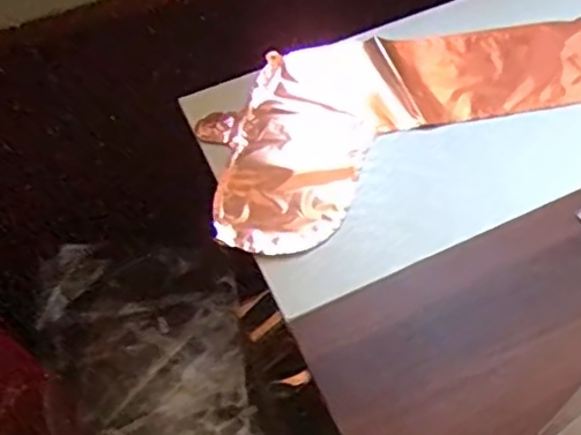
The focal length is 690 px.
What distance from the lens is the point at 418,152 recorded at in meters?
0.621

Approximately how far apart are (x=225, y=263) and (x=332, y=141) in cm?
48.6

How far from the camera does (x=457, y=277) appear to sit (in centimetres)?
53.3

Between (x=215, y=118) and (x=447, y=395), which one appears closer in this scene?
(x=447, y=395)

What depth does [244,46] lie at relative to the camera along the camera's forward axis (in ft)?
3.508

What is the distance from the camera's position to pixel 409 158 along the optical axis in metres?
0.616

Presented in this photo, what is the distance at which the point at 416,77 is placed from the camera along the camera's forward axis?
2.248 feet

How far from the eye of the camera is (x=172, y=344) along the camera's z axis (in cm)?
105.3

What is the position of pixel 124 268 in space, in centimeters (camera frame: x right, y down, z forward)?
(-23.9, 7.6, 104.8)

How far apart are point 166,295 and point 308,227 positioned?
535 millimetres

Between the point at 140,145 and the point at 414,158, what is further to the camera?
the point at 140,145

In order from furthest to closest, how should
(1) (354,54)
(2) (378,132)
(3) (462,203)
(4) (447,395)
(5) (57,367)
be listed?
(5) (57,367) > (1) (354,54) > (2) (378,132) > (3) (462,203) > (4) (447,395)

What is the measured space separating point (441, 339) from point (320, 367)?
93 millimetres

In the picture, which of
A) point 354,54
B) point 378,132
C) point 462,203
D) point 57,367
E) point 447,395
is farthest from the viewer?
point 57,367

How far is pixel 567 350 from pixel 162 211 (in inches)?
23.93

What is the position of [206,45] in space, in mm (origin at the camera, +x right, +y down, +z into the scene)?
(-112, -235, 981)

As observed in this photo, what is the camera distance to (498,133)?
0.623 meters

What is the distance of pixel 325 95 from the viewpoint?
2.259 feet

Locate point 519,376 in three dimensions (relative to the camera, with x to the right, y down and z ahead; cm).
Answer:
(16.3, 11.4, 46.9)

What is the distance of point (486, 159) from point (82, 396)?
2.288 feet

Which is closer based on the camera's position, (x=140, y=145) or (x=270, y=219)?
(x=270, y=219)

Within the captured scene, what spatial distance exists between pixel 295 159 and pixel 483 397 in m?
0.290

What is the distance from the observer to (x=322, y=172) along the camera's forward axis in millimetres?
626
